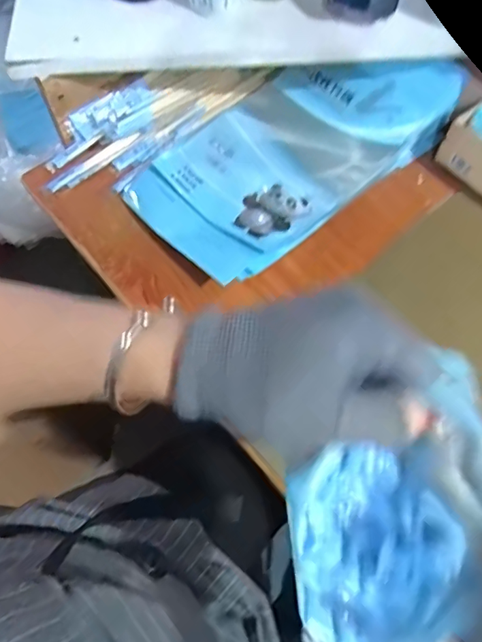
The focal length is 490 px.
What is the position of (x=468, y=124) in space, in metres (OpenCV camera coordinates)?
(0.272, -0.235, 0.586)

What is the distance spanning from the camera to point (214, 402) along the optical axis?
209 mm

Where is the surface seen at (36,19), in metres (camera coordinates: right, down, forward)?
(-0.240, -0.354, 0.574)

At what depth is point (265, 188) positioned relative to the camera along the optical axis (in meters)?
0.596

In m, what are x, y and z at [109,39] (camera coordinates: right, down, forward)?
(-0.152, -0.324, 0.564)

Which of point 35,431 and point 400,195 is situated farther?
point 35,431

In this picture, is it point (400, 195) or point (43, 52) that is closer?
point (43, 52)

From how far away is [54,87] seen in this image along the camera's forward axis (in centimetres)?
56.6

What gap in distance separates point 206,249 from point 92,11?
0.304 m

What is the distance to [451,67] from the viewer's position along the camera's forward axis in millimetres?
607

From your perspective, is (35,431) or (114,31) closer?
(114,31)

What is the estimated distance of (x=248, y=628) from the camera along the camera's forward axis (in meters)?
0.420

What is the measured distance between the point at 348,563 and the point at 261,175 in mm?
468

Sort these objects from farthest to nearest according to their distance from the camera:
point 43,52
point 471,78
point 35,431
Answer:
point 35,431, point 471,78, point 43,52

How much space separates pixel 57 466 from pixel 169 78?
1.970ft

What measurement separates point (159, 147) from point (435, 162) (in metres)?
0.358

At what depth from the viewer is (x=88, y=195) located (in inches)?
24.09

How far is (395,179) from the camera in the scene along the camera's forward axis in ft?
2.065

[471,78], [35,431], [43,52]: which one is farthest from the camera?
[35,431]

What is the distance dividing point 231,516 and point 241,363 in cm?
33.7

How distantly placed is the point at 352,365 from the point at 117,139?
1.741 ft

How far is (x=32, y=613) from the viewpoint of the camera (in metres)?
0.228

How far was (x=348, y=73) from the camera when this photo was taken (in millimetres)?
635
